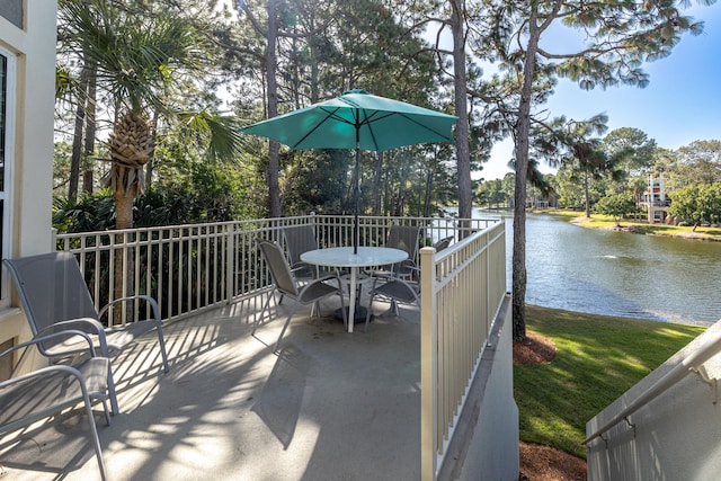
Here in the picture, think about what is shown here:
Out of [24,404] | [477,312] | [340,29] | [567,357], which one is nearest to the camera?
[24,404]

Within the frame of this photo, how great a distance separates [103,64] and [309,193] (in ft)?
27.3

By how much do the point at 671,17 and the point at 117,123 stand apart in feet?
34.6

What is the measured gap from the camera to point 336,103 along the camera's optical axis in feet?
10.6

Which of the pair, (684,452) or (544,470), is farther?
(544,470)

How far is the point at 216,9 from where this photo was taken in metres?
11.6

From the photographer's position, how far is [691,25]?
7.40 metres

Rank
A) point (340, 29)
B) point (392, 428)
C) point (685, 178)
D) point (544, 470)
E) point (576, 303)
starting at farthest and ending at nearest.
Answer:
point (685, 178) → point (576, 303) → point (340, 29) → point (544, 470) → point (392, 428)

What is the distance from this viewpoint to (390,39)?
8820mm

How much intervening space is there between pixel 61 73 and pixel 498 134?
10.5 meters

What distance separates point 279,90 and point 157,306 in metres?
13.5

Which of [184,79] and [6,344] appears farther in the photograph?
[184,79]

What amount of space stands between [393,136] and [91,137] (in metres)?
11.6

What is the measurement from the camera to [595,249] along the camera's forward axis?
2686cm

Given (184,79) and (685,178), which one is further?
(685,178)

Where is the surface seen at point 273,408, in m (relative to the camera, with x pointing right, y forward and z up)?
(-0.55, 2.27, -1.05)

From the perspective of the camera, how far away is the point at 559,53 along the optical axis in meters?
9.16

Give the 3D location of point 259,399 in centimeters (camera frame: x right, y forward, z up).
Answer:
(-66, 237, -104)

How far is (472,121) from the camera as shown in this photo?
1155cm

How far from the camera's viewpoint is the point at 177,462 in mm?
1778

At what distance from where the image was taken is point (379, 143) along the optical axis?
4.83 meters

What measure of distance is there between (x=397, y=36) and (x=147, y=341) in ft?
28.0

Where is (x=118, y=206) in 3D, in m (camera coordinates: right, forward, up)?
(-3.34, 5.00, 0.47)
